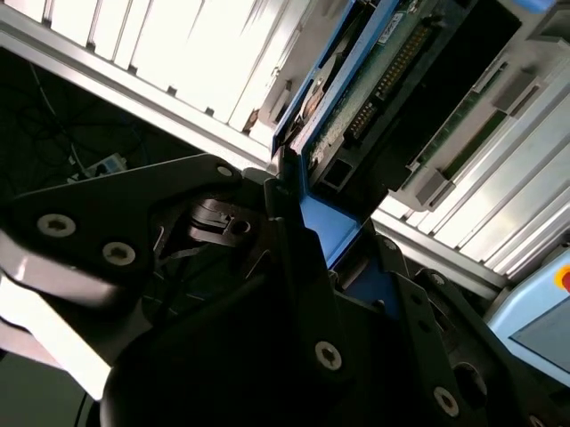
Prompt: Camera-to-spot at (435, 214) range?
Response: ~39.5 cm.

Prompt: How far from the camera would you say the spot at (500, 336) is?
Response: ~43.3 cm.

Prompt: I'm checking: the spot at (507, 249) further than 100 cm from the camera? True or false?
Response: False.

